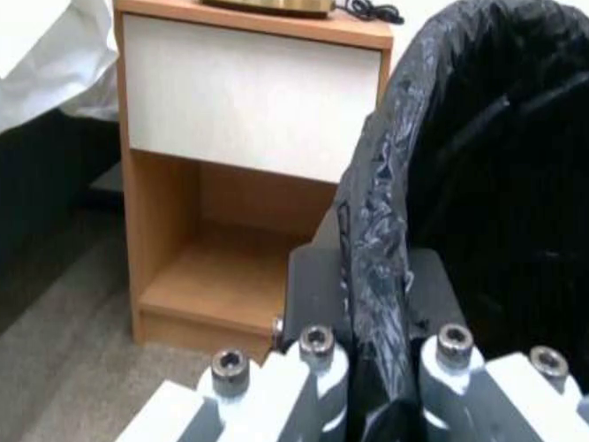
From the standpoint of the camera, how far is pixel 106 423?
64.3 centimetres

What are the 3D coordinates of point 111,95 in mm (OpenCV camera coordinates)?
(-293, -152, 713)

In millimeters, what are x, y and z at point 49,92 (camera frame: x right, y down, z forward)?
(-294, -116, 534)

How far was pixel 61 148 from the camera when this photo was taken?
0.676 meters

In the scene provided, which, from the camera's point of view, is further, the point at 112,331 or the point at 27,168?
the point at 112,331

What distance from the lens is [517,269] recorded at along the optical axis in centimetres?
21.5

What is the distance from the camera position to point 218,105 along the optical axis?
2.073ft

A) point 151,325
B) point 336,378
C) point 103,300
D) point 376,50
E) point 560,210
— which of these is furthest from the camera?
point 103,300

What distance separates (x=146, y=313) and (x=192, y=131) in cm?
27.7

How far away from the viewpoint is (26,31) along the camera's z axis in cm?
43.0

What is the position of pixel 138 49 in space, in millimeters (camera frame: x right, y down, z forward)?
(-221, -182, 629)

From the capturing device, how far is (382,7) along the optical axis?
2.641 feet

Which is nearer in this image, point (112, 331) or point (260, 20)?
point (260, 20)

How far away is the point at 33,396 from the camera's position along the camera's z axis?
2.204ft

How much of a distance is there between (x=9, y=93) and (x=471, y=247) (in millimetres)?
496

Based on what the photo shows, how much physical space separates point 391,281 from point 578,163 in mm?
148

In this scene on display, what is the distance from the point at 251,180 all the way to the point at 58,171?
1.346 feet

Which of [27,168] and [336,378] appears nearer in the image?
[336,378]

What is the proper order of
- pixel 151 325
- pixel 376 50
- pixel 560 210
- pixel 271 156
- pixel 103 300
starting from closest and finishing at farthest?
pixel 560 210
pixel 376 50
pixel 271 156
pixel 151 325
pixel 103 300

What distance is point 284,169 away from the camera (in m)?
0.642

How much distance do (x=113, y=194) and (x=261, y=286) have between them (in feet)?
1.778

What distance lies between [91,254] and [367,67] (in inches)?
28.50

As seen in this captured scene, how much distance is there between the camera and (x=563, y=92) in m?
0.185
